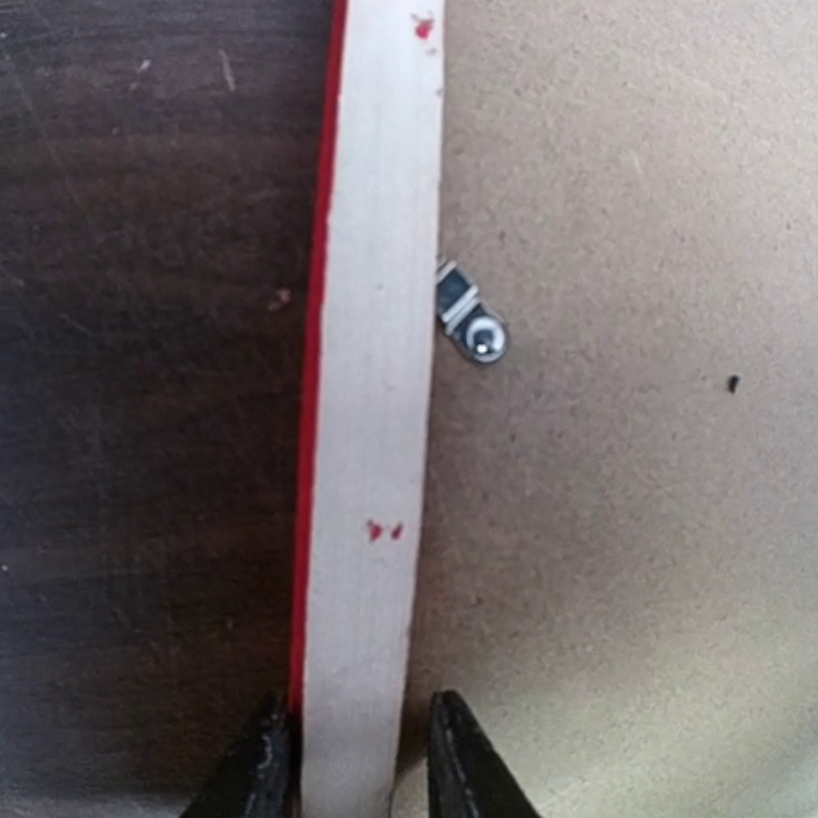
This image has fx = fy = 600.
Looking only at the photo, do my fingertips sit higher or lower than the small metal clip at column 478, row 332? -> The fingertips are lower in the photo.
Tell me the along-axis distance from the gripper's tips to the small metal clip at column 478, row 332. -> Only counting the approach direction, the small metal clip at column 478, row 332 is forward of the fingertip plane by 2.5 centimeters.
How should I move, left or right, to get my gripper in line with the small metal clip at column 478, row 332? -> Measured against the claw, the small metal clip at column 478, row 332 lies right.
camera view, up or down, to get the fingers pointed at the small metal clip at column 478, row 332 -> To face the small metal clip at column 478, row 332 head-on, the arm should shift in its camera frame up.
